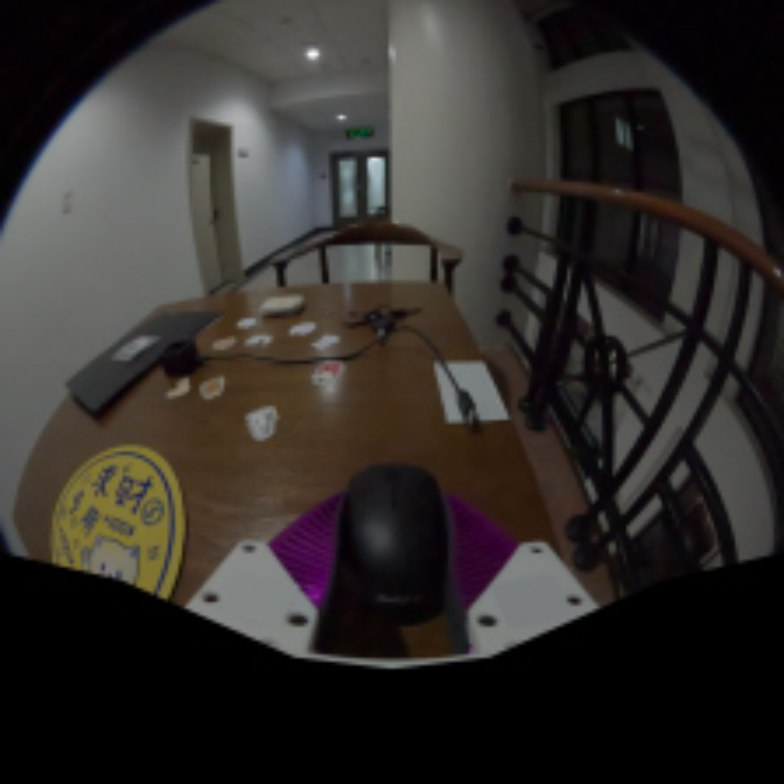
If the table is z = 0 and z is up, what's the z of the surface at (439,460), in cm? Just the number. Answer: 0.0
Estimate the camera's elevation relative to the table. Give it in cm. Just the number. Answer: 18.4
